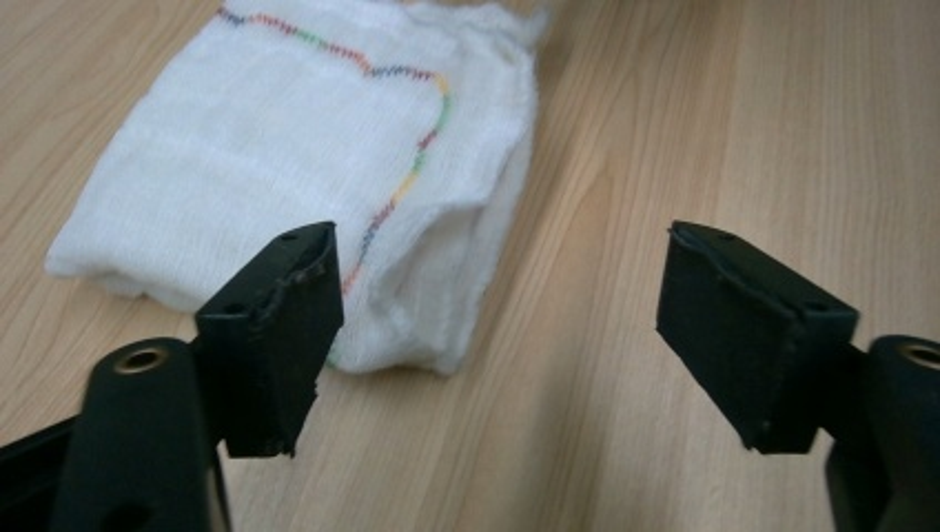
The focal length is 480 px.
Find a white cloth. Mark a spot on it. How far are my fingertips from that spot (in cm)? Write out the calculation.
Where the fingertips would meet: pixel (513, 274), depth ≈ 11.2 cm
White cloth: pixel (338, 109), depth ≈ 16.4 cm
Forward = object depth − fingertip depth = 16.4 − 11.2 = 5.2 cm
Right of the fingertips ≈ -5.5 cm
Down from the fingertips ≈ -5.5 cm
Straight-line distance = √(forward² + right² + down²) = √(5.2² + (-5.5)² + (-5.5)²) = 9.4 cm
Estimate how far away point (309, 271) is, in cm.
8.2
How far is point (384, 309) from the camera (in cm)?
13.1
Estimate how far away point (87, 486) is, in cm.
4.8
